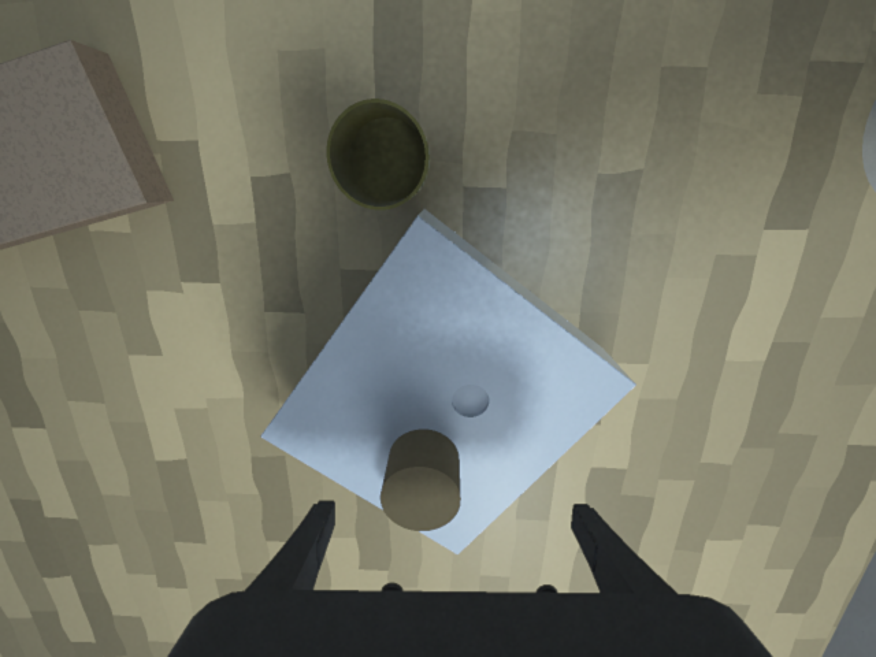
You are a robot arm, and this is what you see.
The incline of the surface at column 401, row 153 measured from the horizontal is 0°.
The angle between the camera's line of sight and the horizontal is 70°.
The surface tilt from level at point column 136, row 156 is 90°.
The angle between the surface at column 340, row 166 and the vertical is 2°.
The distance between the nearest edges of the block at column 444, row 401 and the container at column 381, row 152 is 0.8 centimetres.
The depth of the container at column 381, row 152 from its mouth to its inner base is 3.3 centimetres.
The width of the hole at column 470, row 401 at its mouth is 1.9 centimetres.
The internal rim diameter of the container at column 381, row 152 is 4.2 centimetres.
